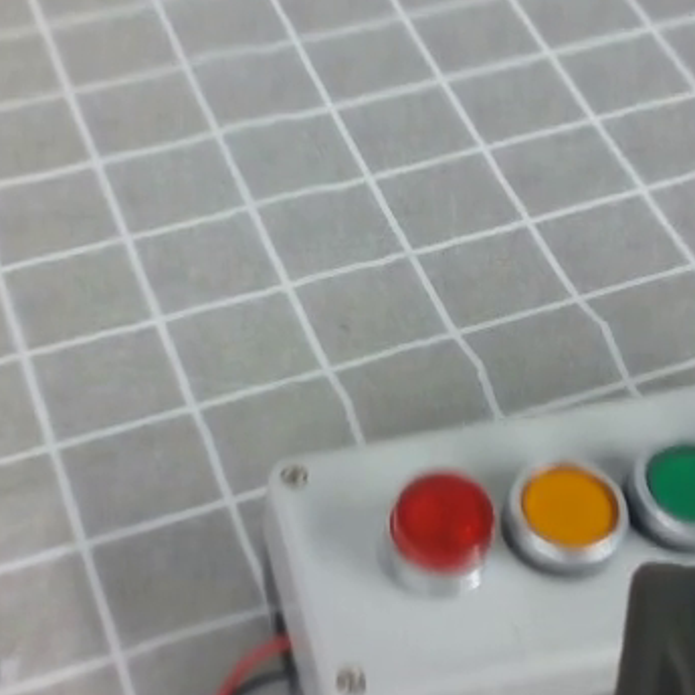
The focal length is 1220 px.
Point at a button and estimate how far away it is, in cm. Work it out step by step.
Location: (687, 491)
Opposite edges: (689, 443), (689, 550)
Span in pixels = 550 - 443 = 107 px
Physical span ≈ 2.8 cm
Distance = focal length × physical span / span in pixels = 1220 × 2.8 / 107 = 31.9 cm
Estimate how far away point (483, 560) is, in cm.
29.2
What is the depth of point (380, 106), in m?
0.48
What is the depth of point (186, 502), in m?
0.39
